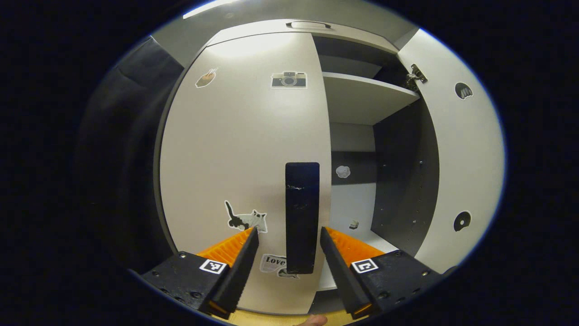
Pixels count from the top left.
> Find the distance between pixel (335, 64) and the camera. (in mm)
307
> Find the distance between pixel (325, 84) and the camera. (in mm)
215
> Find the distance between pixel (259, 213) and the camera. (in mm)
151
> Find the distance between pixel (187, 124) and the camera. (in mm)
159
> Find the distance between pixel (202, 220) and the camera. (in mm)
153
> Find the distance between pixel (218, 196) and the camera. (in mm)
153
